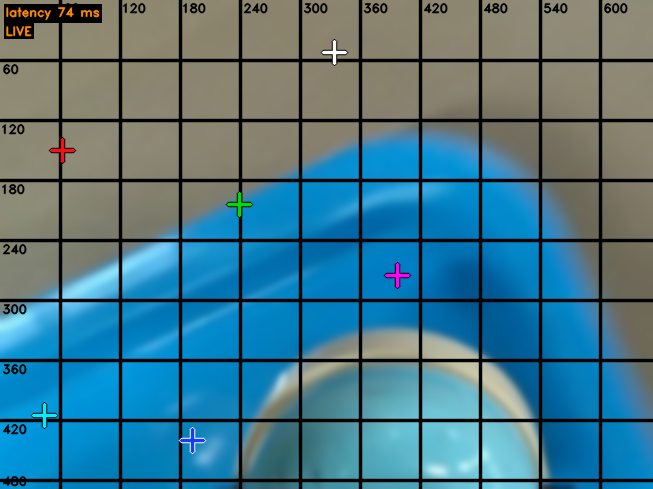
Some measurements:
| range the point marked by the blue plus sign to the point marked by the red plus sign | 8.7 centimeters |
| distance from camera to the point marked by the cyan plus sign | 22.8 centimeters |
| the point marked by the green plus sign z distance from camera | 17.3 centimeters |
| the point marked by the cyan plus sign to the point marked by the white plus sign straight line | 13.0 centimeters |
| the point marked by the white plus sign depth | 19.6 centimeters |
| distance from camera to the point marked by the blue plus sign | 22.2 centimeters |
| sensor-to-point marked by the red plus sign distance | 21.5 centimeters |
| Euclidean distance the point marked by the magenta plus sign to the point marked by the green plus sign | 5.0 centimeters |
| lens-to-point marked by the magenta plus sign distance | 20.2 centimeters |
